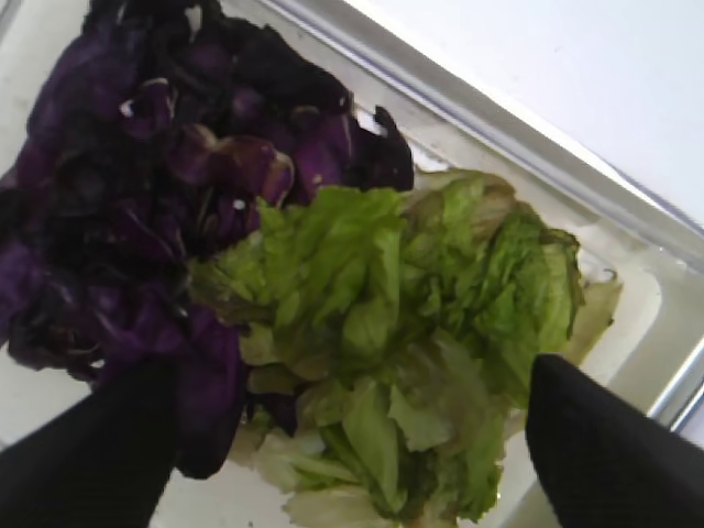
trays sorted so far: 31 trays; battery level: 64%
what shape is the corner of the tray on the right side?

the corner of the tray is rounded.

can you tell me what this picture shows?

a pile of dark purple leaves and a pile of green leaves sit side by side in a light-coloured tray, with two dark blurry gripper fingers at the bottom edges.

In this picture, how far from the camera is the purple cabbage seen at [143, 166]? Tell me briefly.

Roughly 6.1 inches from the viewpoint.

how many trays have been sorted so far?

31 trays have been sorted so far.

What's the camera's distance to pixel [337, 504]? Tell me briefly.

6.7 inches from the camera.

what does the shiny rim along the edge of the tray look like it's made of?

shiny metal, by the look of it

